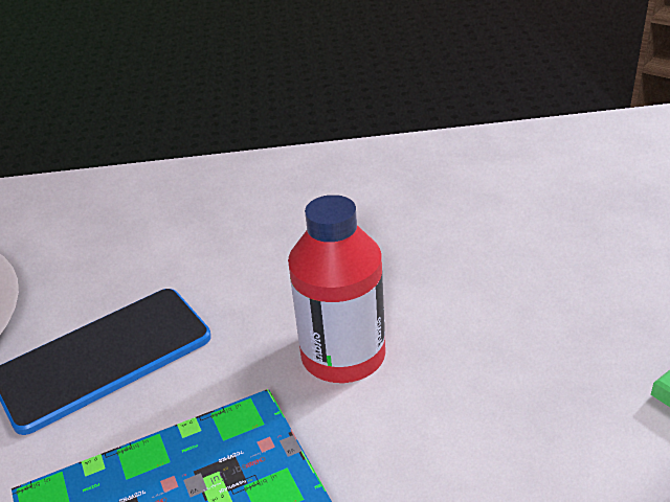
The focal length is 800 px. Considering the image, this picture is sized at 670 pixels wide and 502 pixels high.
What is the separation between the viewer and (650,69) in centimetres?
210.4

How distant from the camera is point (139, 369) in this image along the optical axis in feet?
1.72

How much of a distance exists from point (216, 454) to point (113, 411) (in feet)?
0.29

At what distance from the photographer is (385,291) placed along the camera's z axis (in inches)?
22.96

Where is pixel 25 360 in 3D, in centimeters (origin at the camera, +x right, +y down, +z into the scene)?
(-21.3, 7.5, 53.9)

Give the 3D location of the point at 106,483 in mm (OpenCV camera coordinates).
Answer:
(-130, 133, 448)

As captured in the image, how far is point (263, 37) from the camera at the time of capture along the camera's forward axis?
2860 mm

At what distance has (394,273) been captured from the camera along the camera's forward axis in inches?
23.57

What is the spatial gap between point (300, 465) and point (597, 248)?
29.4 cm

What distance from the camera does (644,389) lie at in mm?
495

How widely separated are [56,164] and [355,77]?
96.2 cm

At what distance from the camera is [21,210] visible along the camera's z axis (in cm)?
70.4

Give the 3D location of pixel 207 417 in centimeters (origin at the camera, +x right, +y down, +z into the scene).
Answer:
(-7.8, 10.2, 48.2)

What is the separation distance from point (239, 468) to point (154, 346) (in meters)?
0.13

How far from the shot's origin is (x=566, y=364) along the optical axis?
0.52 metres

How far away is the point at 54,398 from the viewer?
1.668ft

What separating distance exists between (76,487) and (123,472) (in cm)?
2.7
